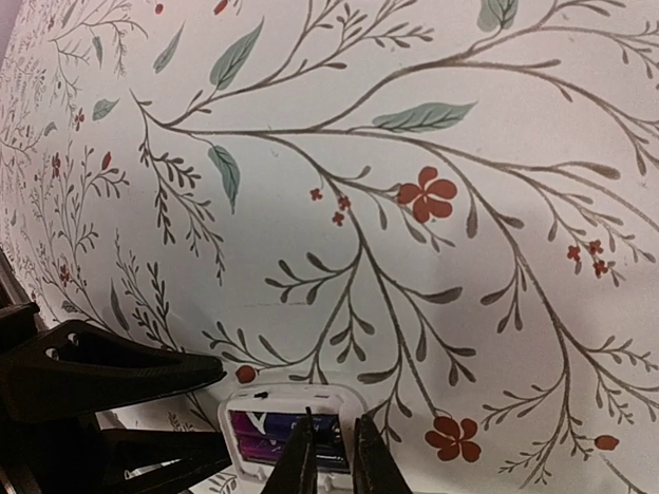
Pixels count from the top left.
How far is the point at <155, 361> from me, looking through this camera (millimetres)? Number only. 126
What depth would a depth sensor at the camera report for the point at <568, 424> (millimetres)? Number only. 79
How far into the scene is the point at <224, 109>, counting from the camera (millimetres)? Number only. 124
I need to know: is the point at <460, 157> nearer the camera than the point at <75, 273> is? Yes.
Estimate the camera's range to the point at <74, 14>. [millimetres] Number only. 192
The point at <460, 157> and the point at <155, 361>: distance (millimetres)? Number only. 129
